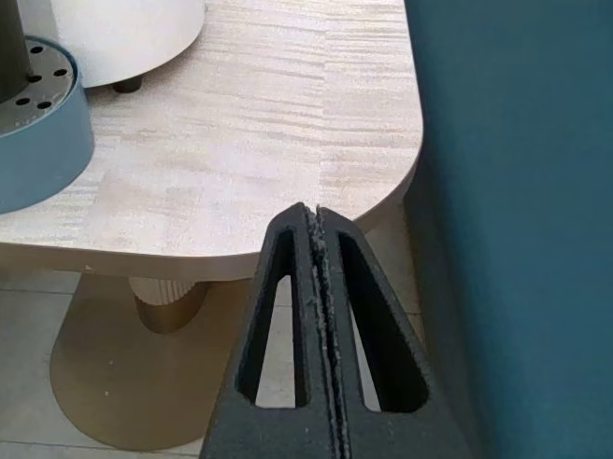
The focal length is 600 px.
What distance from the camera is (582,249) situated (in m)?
0.769

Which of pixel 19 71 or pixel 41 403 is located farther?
pixel 41 403

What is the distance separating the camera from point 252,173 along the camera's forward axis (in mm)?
371

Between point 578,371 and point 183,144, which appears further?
point 578,371

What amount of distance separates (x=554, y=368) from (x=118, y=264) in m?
0.497

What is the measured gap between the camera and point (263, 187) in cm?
36.1

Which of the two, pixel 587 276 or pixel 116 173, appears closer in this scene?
pixel 116 173

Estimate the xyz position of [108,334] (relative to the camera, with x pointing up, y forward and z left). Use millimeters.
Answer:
(-200, 1105, 376)

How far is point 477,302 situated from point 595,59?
62.9 centimetres

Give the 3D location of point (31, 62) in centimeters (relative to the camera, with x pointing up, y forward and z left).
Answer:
(10.2, 35.9, 16.9)

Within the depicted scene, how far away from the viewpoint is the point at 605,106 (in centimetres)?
100.6

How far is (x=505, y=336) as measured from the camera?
0.673 m

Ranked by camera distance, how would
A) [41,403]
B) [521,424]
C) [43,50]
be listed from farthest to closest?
[41,403], [521,424], [43,50]

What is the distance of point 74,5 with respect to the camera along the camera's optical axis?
368 millimetres

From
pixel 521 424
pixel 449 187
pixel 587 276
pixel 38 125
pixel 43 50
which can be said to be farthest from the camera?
pixel 449 187

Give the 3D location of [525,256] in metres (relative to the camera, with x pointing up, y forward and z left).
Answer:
(-0.034, 0.756, -0.265)

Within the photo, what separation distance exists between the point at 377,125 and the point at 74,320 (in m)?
0.901

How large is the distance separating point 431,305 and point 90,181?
2.052ft

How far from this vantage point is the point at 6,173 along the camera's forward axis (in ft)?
1.039

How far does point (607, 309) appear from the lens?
70.4 cm

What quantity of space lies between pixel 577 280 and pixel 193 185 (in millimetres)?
543

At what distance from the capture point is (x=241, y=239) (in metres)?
0.329

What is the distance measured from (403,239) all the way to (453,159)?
1.079 ft
